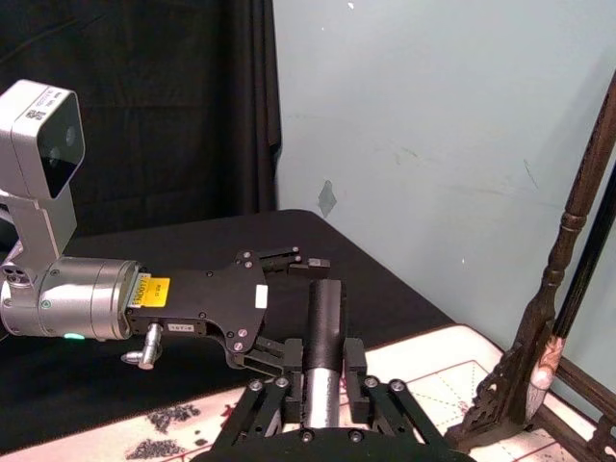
Q1. distance camera the surface at <390, 296>
Tell me briefly.
A1. Depth: 51.1 centimeters.

Q2. Does the surface at <611, 93> lie farther from the camera than the surface at <318, 321>?
A2. Yes.

Q3. Is the surface at <371, 283> at a shallower depth than the surface at <589, 45>?
A3. No.

Q4. Give the depth of the surface at <490, 420> relative to the camera. Tell me briefly.
A4. 30.4 centimeters or so.

Q5. How far does the camera sit from the surface at <75, 71>? Tell me briefly.
A5. About 76.7 centimeters from the camera.

Q6. In the actual world, the surface at <390, 296> is how far from the surface at <589, 45>? Tell me briefly.
A6. Estimated: 33.7 centimeters.

